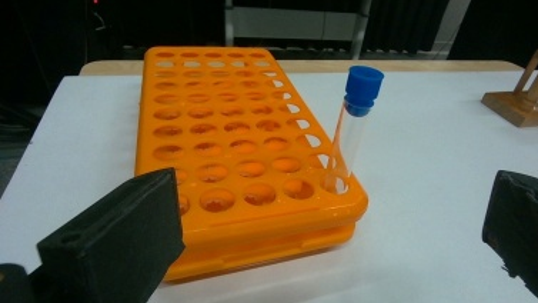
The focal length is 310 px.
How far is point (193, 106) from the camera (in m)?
0.230
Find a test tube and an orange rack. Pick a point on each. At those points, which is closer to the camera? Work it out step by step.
Test tube: at (364, 79), depth ≈ 13.7 cm
Orange rack: at (230, 129), depth ≈ 22.2 cm
Comparison: 13.7 < 22.2
Answer: test tube
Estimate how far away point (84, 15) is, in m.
1.122
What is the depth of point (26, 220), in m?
0.193
